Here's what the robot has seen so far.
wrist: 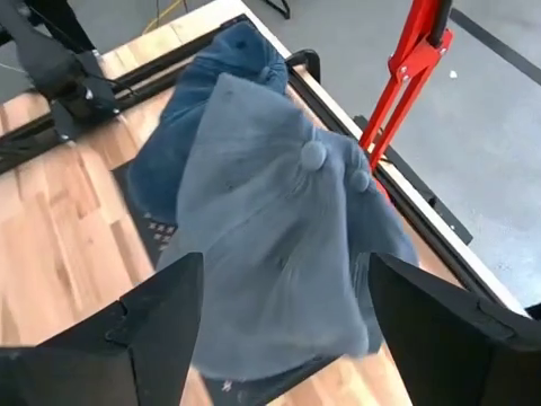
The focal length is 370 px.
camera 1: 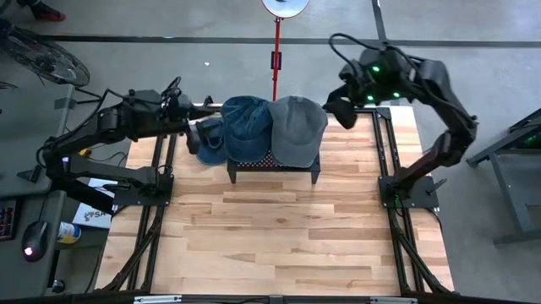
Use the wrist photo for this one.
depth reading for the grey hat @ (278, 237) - 22.9 cm.
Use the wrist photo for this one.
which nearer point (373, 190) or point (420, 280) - Point (420, 280).
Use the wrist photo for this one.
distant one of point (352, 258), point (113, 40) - Point (113, 40).
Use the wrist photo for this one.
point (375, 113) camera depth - 36.7 cm.
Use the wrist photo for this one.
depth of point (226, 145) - 23.6 cm.
